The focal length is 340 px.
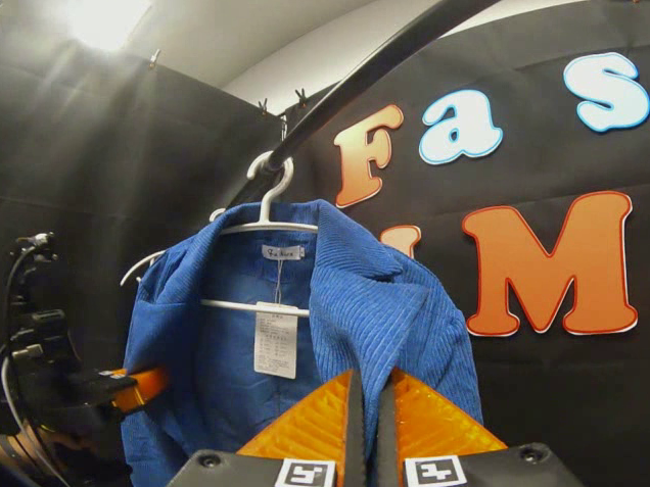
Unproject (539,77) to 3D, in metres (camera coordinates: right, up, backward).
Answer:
(0.506, 0.458, -0.563)

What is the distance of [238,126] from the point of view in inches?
46.52

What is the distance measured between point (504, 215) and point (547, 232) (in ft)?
0.347

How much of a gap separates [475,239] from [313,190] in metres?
0.628

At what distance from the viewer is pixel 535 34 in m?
0.564

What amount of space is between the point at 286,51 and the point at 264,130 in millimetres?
1254

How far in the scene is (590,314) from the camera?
17.41 inches

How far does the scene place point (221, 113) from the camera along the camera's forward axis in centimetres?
113.9

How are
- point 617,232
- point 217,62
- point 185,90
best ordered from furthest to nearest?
1. point 217,62
2. point 185,90
3. point 617,232

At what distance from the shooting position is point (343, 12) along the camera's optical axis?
5.517ft

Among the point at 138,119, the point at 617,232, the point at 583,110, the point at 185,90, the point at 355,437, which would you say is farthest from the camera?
the point at 185,90

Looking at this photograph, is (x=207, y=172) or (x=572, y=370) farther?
(x=207, y=172)

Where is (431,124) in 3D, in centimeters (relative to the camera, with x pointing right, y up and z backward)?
(28.4, 36.8, -79.3)

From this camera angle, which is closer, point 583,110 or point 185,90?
point 583,110

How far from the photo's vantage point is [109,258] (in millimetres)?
810

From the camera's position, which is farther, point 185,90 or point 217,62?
point 217,62

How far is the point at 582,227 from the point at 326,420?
629 millimetres

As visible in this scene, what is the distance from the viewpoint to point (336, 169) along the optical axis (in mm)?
1048

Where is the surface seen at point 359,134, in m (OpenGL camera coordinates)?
(0.105, 0.401, -0.996)

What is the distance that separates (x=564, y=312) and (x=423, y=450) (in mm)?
598

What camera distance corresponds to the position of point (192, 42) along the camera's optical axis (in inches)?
76.11

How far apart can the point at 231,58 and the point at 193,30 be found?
442 millimetres

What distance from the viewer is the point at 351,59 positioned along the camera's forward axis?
58.10 inches
